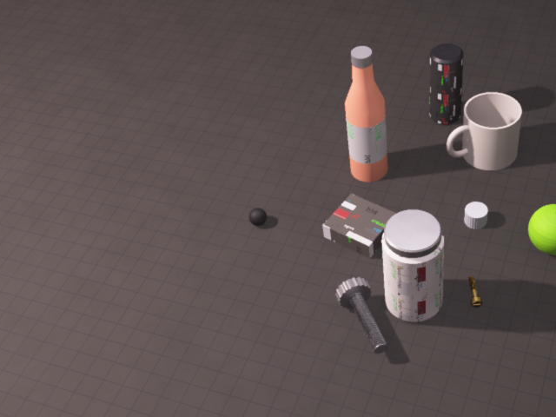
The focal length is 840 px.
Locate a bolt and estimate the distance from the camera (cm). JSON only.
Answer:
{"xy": [475, 299], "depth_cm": 113.8}

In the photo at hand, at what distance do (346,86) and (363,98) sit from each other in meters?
0.291

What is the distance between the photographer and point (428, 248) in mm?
1038

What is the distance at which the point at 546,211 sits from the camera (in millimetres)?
1164

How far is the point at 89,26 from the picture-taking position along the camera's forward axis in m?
1.753

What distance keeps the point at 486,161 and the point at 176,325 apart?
540mm

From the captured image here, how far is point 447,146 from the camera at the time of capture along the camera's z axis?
1.301 meters

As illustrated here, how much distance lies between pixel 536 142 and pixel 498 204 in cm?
15.5

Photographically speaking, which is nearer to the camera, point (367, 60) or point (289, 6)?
point (367, 60)

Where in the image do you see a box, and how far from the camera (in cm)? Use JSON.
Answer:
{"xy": [358, 225], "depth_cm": 124.1}

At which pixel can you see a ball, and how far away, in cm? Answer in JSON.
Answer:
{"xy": [257, 216], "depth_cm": 128.5}

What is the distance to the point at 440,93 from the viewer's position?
1.361 m

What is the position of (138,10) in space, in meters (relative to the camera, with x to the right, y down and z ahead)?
(-0.291, -0.413, 1.772)

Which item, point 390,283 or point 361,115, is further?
point 361,115

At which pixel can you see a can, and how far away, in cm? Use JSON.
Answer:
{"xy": [446, 83], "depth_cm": 134.3}

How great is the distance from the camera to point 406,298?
1.103 metres

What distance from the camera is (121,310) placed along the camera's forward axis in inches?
48.21

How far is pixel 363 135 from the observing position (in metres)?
1.269

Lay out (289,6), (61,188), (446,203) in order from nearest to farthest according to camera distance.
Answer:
(446,203) → (61,188) → (289,6)

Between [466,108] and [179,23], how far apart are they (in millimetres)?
685

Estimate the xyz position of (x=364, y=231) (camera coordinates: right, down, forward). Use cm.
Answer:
(12.7, 3.4, 123.1)
